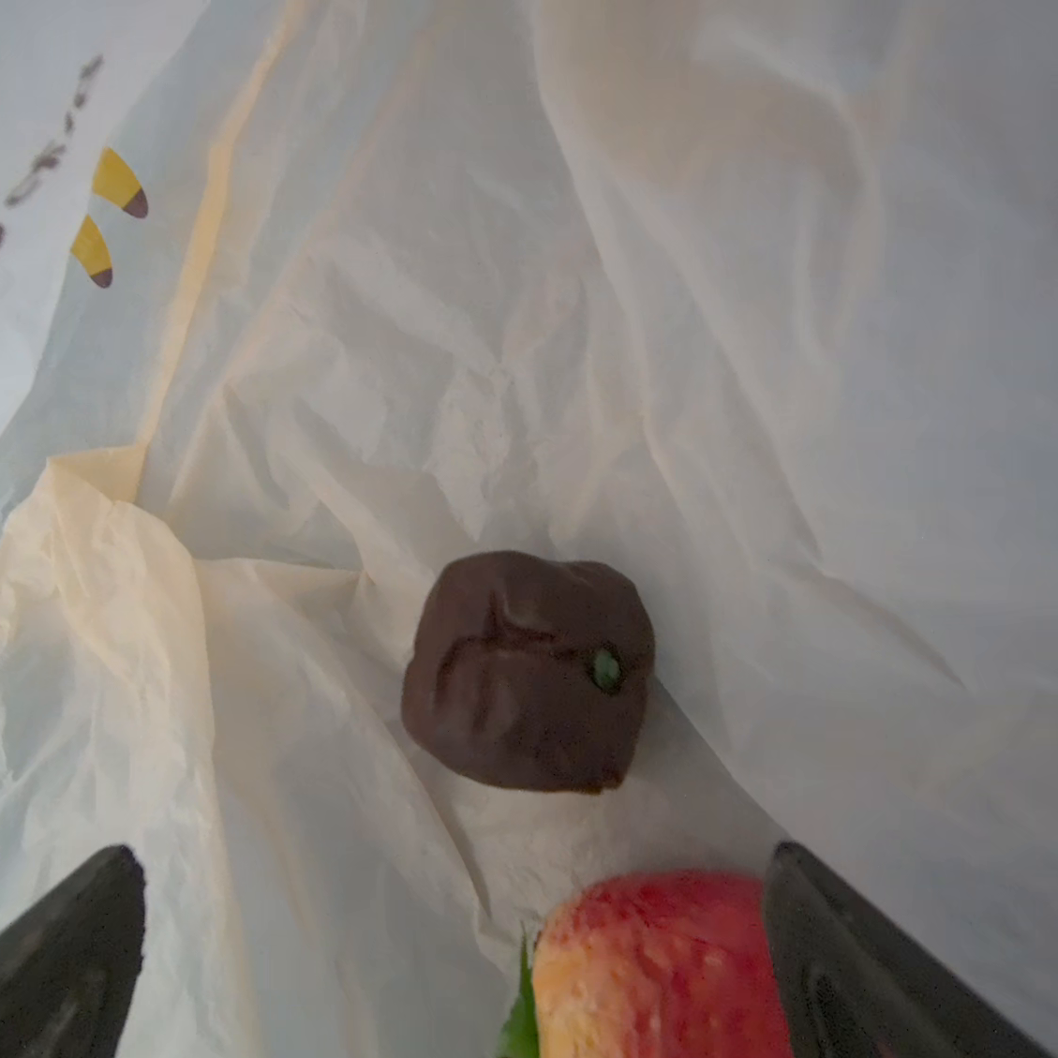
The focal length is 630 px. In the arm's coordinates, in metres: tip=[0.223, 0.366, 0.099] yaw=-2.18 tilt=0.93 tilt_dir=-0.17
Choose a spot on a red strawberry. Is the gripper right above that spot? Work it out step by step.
Red strawberry: pixel (658, 1004)
Where the gripper would land: (618, 859)
Gap right in the image ≈ 0.018 m
Gap up in the image ≈ -0.019 m
Image right, in the arm's axes = (cos(yaw), sin(yaw)) = (cos(-2.18), sin(-2.18)) = (-0.572, -0.820)
Image up, in the arm's axes = (-sin(yaw), cos(yaw)) = (0.820, -0.572)
Move = gap right * image right + gap up * image up = 0.018 * (-0.572, -0.820) + (-0.019) * (0.820, -0.572) = (-0.026, -0.004) m
New position = tip + move = (0.223, 0.366) + (-0.026, -0.004) = (0.197, 0.362) m
Length of the move = sqrt((-0.026)^2 + (-0.004)^2) = 0.026 m
Lined up (within 0.02 m)? 0.026 >= 0.02, so no
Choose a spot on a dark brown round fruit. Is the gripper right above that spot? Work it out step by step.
Dark brown round fruit: pixel (529, 673)
Where the gripper would land: (618, 859)
Gap right in the image ≈ -0.004 m
Gap up in the image ≈ 0.039 m
Image right, in the arm's axes = (cos(yaw), sin(yaw)) = (cos(-2.18), sin(-2.18)) = (-0.572, -0.820)
Image up, in the arm's axes = (-sin(yaw), cos(yaw)) = (0.820, -0.572)
Move = gap right * image right + gap up * image up = -0.004 * (-0.572, -0.820) + 0.039 * (0.820, -0.572) = (0.034, -0.019) m
New position = tip + move = (0.223, 0.366) + (0.034, -0.019) = (0.257, 0.347) m
Length of the move = sqrt(0.034^2 + (-0.019)^2) = 0.039 m
Lined up (within 0.02 m)? 0.039 >= 0.02, so no
